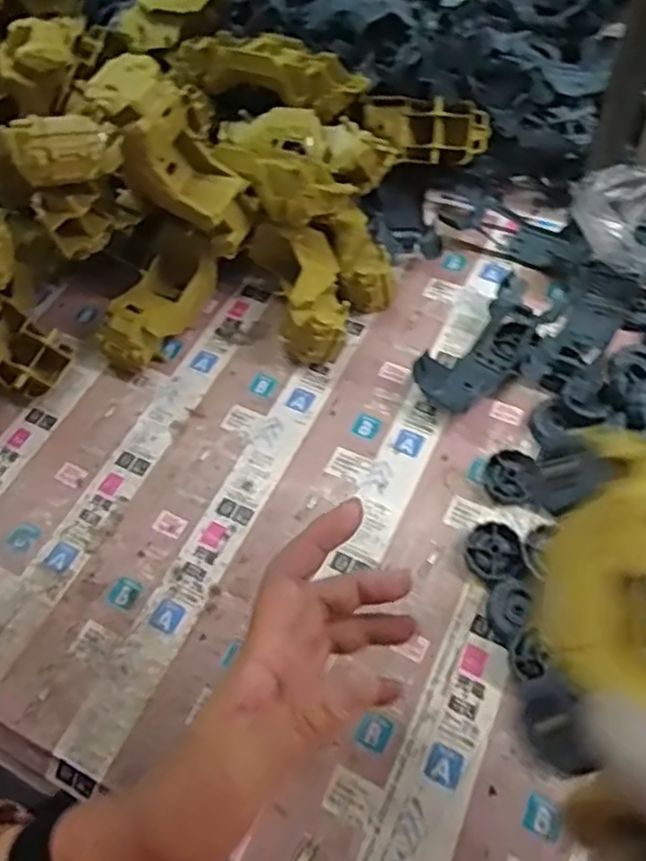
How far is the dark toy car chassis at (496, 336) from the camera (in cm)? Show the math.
Endpoints: (441, 410), (559, 303)
Actual size: about 13.0 cm
Size in pixels = sqrt((559 - 441)^2 + (410 - 303)^2) = 159 px
Focal length: about 700 px
Distance = focal length * actual size / size in pixels = 700 * 13.0 / 159 = 57.2 cm
